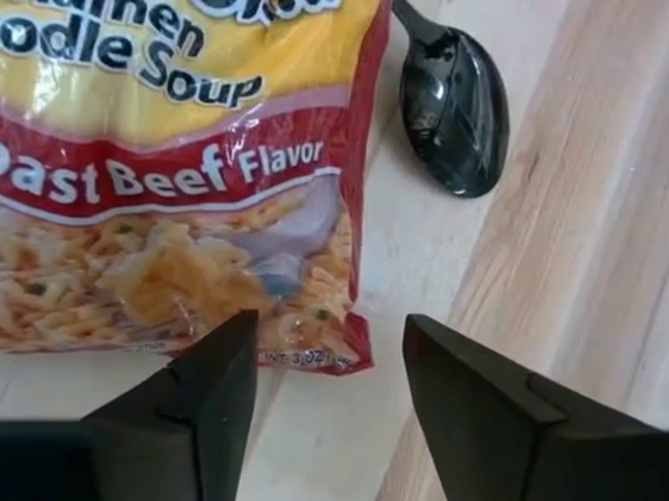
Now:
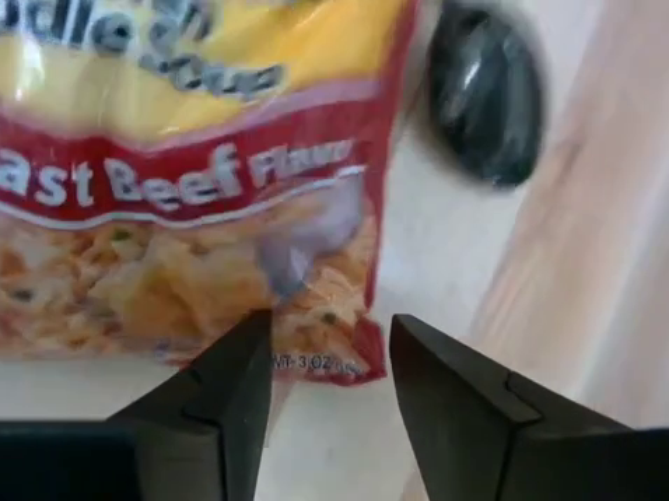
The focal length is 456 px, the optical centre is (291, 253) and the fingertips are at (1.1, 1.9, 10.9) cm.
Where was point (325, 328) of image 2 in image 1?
[319, 324]
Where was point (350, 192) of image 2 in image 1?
[328, 190]
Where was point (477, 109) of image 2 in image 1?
[446, 124]
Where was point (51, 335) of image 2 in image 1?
[61, 326]
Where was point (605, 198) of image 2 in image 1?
[562, 203]
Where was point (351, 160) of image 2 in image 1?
[327, 161]
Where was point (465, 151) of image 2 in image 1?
[435, 161]
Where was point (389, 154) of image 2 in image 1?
[366, 162]
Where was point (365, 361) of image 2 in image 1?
[355, 352]
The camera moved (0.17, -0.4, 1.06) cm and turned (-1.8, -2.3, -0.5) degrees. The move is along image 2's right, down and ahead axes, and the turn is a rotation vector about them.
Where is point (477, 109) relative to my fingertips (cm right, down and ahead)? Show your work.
Same point in image 1: (446, 124)
Lens distortion: small
With the camera's turn undone = (446, 124) rotated by (1.8, 2.3, 0.5) degrees = (470, 108)
Parallax in x = 470 - 477 = -7 px, too small to triangulate
Estimated depth ~ 13.1 cm
Right of the camera = (x - centre x) * depth / focal length = (477 - 291) * 13.1 / 456 = 5.3 cm
Down from the camera = (y - centre y) * depth / focal length = (109 - 253) * 13.1 / 456 = -4.1 cm
From the fingertips = (right, down, depth) - fingertips = (5.3, -4.1, 13.1) - (1.1, 1.9, 10.9) = (4.2, -6.0, 2.2) cm
Is that point where the fingertips would close? no
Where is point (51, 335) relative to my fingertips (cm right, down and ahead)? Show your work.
Same point in image 1: (61, 326)
Lens distortion: small
With the camera's turn undone = (61, 326) rotated by (1.8, 2.3, 0.5) degrees = (84, 308)
Parallax in x = 84 - 51 = 33 px
Pixels from centre = 84 - 291 = -207 px
Depth = (focal length * move right - pixels from centre * move ahead) / parallax = (456 * 0.17 - (-207) * 1.06) / 33 = (77.52 - (-219.42)) / 33 = 296.94 / 33 = 9.0 cm
Right of the camera = (x - centre x) * depth / focal length = (51 - 291) * 9.0 / 456 = -4.7 cm
Down from the camera = (y - centre y) * depth / focal length = (335 - 253) * 9.0 / 456 = 1.6 cm
From the fingertips = (right, down, depth) - fingertips = (-4.7, 1.6, 9.0) - (1.1, 1.9, 10.9) = (-5.8, -0.3, -1.9) cm
Is that point where the fingertips would close? no
